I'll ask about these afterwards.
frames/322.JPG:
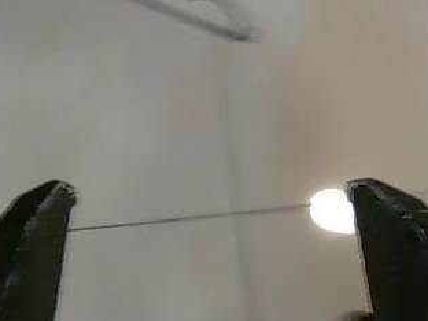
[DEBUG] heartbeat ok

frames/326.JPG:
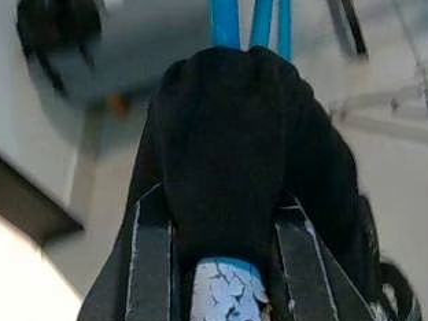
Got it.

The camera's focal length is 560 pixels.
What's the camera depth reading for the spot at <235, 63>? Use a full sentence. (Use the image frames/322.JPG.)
The spot at <235, 63> is at a depth of 38.8 inches.
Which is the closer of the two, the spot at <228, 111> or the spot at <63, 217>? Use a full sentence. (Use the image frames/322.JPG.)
Of the spot at <63, 217> and the spot at <228, 111>, the one nearer the lens is the spot at <63, 217>.
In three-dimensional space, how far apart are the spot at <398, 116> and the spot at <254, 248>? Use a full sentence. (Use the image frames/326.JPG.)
Between the spot at <398, 116> and the spot at <254, 248>, the distance is 46.4 inches.
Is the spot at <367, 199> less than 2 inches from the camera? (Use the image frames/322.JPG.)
no
